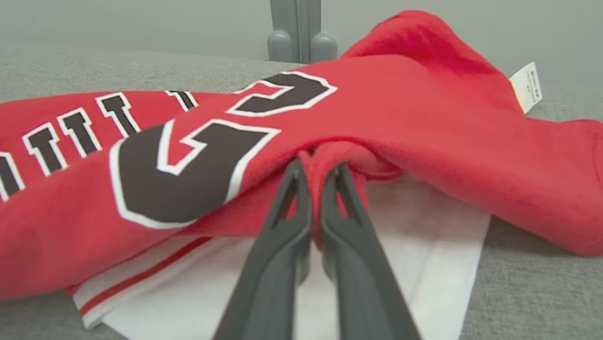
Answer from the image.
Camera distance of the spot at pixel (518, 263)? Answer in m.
From where the picture was taken, the spot at pixel (518, 263) is about 0.179 m away.
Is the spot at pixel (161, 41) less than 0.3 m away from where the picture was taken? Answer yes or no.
No.
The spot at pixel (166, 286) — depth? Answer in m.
In this image, the depth of the spot at pixel (166, 286) is roughly 0.171 m.
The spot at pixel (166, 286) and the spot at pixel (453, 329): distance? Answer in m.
The estimated distance from the spot at pixel (453, 329) to the spot at pixel (166, 286) is 0.121 m.
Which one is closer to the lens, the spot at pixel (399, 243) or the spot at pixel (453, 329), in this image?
For the spot at pixel (399, 243) versus the spot at pixel (453, 329), closer to the camera is the spot at pixel (453, 329).
